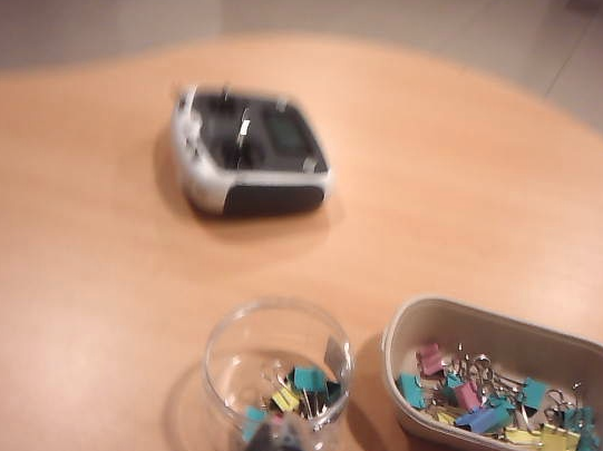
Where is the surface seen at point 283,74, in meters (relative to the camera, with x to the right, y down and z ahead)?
(-0.026, -0.220, 0.743)

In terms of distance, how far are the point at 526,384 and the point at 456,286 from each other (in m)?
0.11

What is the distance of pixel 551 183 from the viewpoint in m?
0.60

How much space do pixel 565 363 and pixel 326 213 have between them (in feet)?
0.85

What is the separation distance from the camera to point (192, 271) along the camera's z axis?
0.46 metres

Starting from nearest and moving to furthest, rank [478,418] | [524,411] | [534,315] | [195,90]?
[478,418] < [524,411] < [534,315] < [195,90]

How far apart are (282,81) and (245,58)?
0.08m

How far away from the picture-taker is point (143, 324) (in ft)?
1.35

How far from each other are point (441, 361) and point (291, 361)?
0.12 meters

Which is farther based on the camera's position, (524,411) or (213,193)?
(213,193)

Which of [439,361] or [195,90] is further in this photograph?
[195,90]

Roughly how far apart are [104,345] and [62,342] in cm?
3.1

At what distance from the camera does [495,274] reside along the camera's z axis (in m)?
0.49

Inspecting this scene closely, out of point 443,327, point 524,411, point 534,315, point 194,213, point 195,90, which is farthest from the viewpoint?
point 195,90

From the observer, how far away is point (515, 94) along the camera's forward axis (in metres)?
0.76

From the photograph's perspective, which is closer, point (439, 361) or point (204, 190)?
point (439, 361)

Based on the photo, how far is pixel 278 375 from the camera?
38.6 centimetres

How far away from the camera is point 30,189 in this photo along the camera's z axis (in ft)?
1.70

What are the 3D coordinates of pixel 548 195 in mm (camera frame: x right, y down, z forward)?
(291, -35, 587)

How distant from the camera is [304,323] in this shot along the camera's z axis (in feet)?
1.39

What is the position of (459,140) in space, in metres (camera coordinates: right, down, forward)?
(0.207, -0.111, 0.656)

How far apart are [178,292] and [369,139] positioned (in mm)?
324

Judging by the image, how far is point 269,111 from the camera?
0.57 meters
